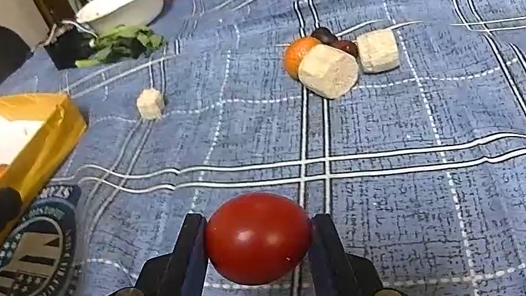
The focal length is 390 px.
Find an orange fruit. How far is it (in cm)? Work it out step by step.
Pixel: (296, 52)
Opposite edges: (286, 71), (310, 36)
Apparent size = sqrt((310 - 286)^2 + (71 - 36)^2) = 42 px
Physical size: about 3.3 cm
Depth = focal length * physical size / apparent size = 390 * 3.3 / 42 = 30.6 cm
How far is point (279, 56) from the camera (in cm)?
34.3
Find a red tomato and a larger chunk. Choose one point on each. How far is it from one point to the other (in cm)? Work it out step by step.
Red tomato: pixel (258, 237), depth: about 10.3 cm
Larger chunk: pixel (328, 70), depth: about 26.7 cm
Offset in the image plane: about 8.6 cm
Depth offset = 26.7 - 10.3 = 16.4 cm
Straight-line distance = sqrt(offset in the image plane^2 + depth offset^2) = sqrt(8.6^2 + 16.4^2) = 18.5 cm
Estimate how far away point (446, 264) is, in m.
0.159
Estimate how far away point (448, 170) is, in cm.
20.0
